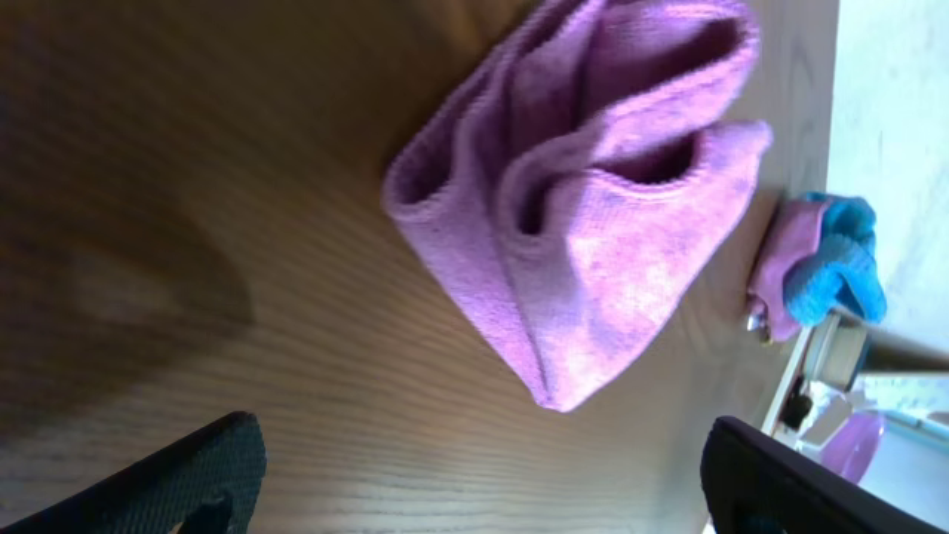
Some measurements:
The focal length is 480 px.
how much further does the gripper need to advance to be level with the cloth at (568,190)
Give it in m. 0.046 m
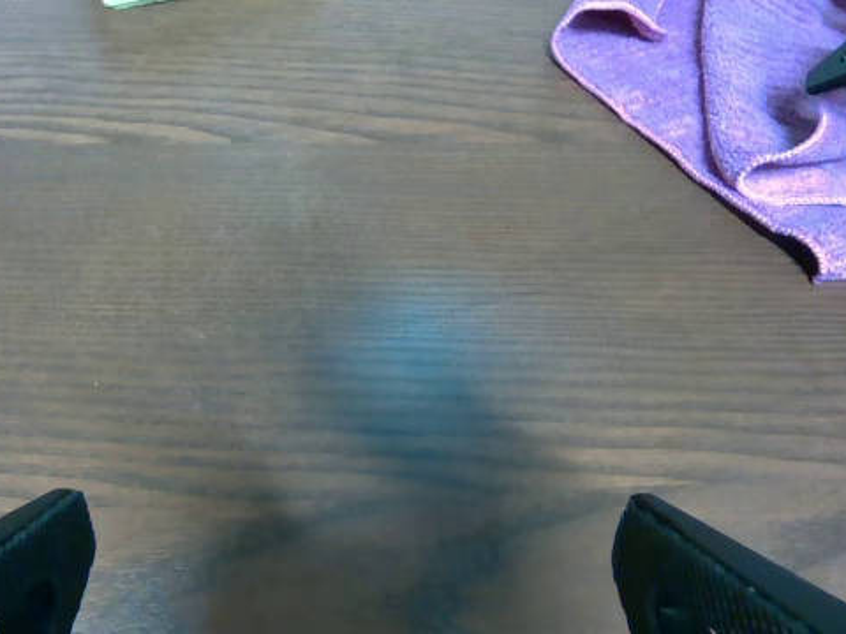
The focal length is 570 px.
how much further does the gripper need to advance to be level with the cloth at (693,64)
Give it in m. 0.286 m
